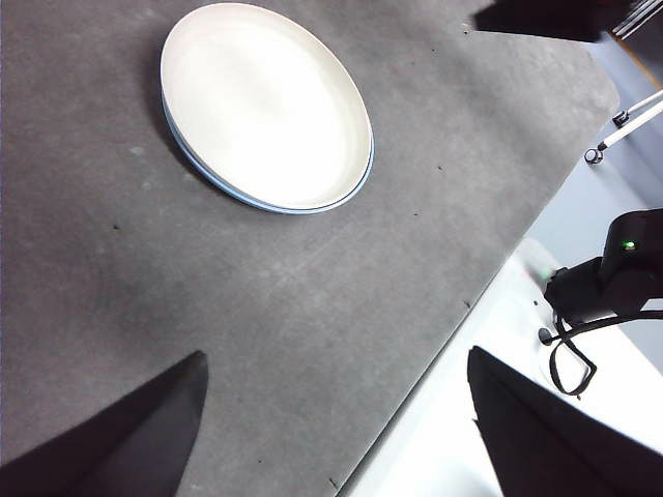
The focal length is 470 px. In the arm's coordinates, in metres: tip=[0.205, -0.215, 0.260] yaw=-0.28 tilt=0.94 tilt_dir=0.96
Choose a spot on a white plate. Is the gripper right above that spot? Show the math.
White plate: at (265, 111)
Where the gripper would land: (195, 456)
Offset right in the picture: about 0.019 m
Offset up in the picture: about 0.304 m
Picture right, in the arm's axes = (cos(yaw), sin(yaw)) = (cos(-0.28), sin(-0.28)) = (0.961, -0.276)
Picture up, in the arm's axes = (-sin(yaw), cos(yaw)) = (0.276, 0.961)
Move = offset right * picture right + offset up * picture up = 0.019 * (0.961, -0.276) + 0.304 * (0.276, 0.961) = (0.102, 0.287) m
Goal = tip + move = (0.205, -0.215) + (0.102, 0.287) = (0.307, 0.072) m
Length of the move = sqrt(0.102^2 + 0.287^2) = 0.305 m
Lined up (within 0.02 m)? 0.305 >= 0.02, so no
